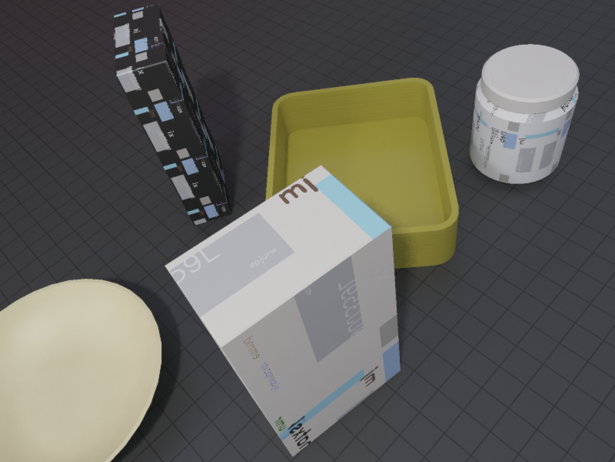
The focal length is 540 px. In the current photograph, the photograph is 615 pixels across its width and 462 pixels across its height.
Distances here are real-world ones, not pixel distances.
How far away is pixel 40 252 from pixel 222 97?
10.32 inches

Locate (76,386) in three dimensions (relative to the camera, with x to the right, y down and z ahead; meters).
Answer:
(-0.184, 0.123, 0.429)

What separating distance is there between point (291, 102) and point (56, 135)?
299mm

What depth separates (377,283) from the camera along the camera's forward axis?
29.0 centimetres

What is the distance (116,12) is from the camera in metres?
0.797

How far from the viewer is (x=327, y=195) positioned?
0.279 m

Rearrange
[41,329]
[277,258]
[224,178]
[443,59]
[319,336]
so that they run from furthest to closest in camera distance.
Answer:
1. [443,59]
2. [224,178]
3. [41,329]
4. [319,336]
5. [277,258]

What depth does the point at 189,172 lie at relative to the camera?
0.466m

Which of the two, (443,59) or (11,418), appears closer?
(11,418)

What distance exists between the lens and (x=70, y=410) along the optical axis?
1.368 ft

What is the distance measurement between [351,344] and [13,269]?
37.2cm

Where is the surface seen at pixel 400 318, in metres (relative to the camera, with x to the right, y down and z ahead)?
(0.073, 0.069, 0.424)

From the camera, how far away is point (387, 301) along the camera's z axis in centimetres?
31.1

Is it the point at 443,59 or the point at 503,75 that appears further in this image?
the point at 443,59

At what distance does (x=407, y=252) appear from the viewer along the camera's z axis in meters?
0.433

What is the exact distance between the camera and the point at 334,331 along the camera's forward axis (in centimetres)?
29.3

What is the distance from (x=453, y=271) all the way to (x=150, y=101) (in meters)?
0.273
